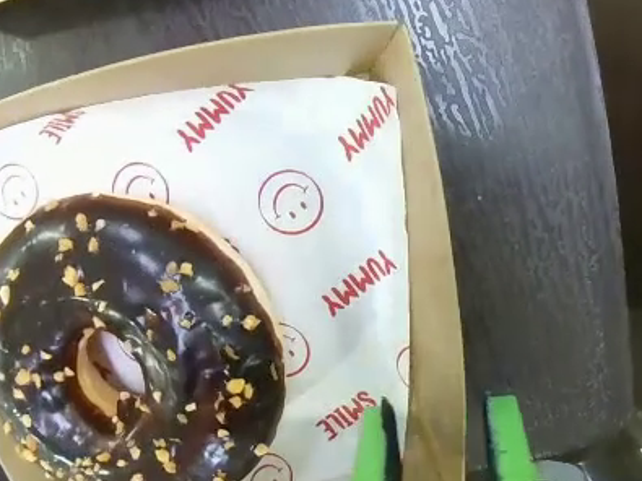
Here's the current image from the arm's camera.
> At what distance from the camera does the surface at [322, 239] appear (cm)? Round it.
15 centimetres
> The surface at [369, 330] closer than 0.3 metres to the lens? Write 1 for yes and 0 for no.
1
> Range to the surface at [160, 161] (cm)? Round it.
15 centimetres
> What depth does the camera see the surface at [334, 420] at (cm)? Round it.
16 centimetres
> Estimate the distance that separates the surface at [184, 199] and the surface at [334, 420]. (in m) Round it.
0.07 metres
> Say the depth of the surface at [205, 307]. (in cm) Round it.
14 centimetres
